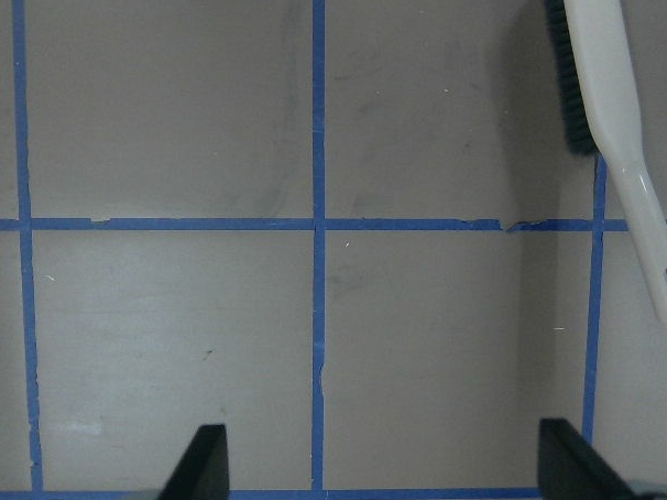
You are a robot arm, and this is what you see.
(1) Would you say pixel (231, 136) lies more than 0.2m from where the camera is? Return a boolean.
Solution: true
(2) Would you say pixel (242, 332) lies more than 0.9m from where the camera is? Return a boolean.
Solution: false
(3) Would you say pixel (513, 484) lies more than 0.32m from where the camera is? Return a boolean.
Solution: true
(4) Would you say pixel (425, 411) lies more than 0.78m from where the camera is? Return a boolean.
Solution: false
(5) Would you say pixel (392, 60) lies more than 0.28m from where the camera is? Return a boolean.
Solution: true
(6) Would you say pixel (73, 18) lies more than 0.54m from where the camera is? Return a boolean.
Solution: false
